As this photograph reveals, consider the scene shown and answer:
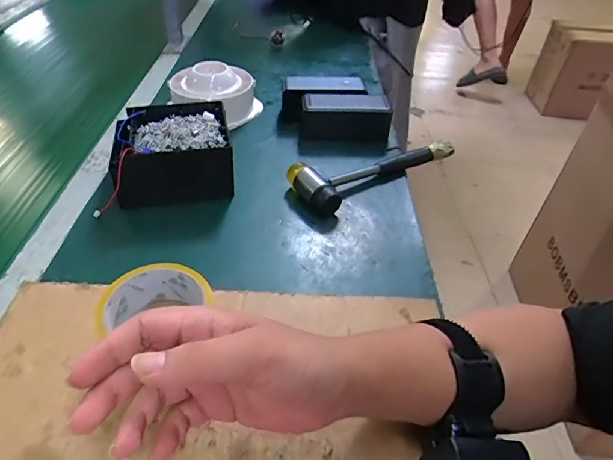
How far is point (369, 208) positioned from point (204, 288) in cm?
24.5

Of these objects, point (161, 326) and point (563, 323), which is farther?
point (563, 323)

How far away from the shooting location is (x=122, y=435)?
9.05 inches

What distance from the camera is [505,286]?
1.496 metres

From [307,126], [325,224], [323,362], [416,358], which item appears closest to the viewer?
[323,362]

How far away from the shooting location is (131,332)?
0.793 ft

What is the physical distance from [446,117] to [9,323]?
2.188 metres

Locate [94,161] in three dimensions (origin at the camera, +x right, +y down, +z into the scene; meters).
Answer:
(-0.292, -0.094, 0.579)

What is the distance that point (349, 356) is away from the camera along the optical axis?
0.836 feet

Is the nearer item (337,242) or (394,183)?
(337,242)

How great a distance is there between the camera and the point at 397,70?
3.497ft

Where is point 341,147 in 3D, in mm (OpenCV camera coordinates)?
(52, -124, 654)

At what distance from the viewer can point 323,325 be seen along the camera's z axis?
1.319 feet

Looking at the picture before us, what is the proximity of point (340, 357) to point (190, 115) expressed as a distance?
42.8 centimetres

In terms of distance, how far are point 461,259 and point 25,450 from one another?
1.456m

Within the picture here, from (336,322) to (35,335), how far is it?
0.264m

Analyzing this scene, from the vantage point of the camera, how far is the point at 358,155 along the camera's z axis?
63.1cm

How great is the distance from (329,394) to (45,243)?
14.64 inches

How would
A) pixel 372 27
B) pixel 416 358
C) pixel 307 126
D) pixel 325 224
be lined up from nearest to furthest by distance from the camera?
1. pixel 416 358
2. pixel 325 224
3. pixel 307 126
4. pixel 372 27

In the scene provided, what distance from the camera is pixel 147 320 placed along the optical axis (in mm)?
245

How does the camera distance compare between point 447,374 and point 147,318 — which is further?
point 447,374

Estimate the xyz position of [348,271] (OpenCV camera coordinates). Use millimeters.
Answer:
(43, 43, 449)

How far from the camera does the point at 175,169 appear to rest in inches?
21.82
